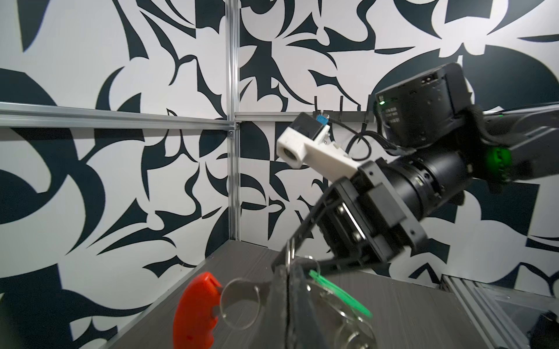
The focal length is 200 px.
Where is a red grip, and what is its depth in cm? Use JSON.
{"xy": [195, 324], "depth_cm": 11.3}
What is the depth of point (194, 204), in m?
0.619
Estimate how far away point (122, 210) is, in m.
0.422
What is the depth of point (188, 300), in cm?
11.3
